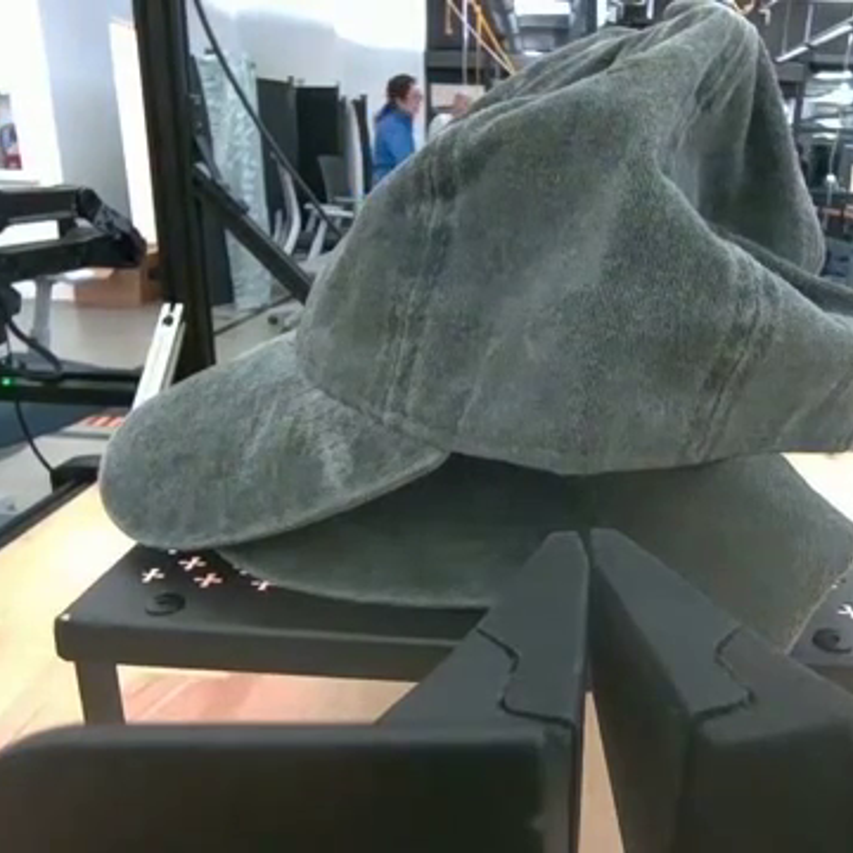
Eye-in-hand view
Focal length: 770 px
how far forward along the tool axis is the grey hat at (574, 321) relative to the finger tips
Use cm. 5.3 cm
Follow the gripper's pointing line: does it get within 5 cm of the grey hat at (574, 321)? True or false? true
